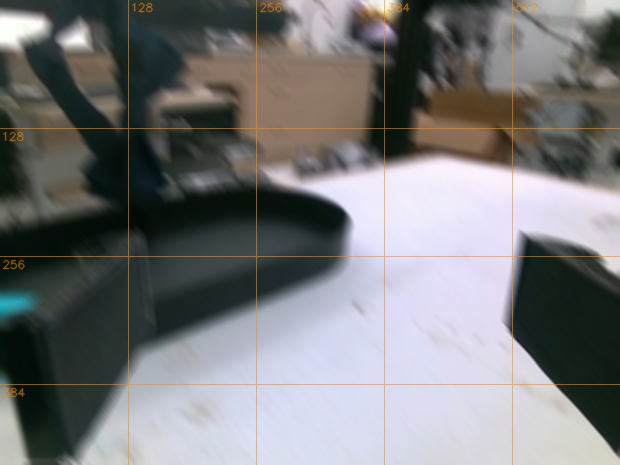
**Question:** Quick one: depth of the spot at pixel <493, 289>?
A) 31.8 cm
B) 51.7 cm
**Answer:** A) 31.8 cm

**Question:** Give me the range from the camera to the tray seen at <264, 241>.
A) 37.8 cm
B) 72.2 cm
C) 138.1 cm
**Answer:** A) 37.8 cm

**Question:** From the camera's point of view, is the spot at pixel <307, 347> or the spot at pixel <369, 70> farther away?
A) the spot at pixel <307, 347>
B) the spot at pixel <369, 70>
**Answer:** B) the spot at pixel <369, 70>

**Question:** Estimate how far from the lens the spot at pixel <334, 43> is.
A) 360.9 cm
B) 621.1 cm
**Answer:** A) 360.9 cm

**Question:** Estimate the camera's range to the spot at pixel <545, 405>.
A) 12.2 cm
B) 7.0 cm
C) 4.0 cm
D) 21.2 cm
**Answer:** D) 21.2 cm

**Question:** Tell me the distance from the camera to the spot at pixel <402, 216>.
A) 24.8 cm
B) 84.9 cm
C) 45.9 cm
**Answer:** C) 45.9 cm

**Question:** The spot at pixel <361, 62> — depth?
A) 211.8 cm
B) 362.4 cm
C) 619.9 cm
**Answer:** B) 362.4 cm

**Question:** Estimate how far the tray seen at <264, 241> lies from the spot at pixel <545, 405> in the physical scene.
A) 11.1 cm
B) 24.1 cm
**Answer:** B) 24.1 cm

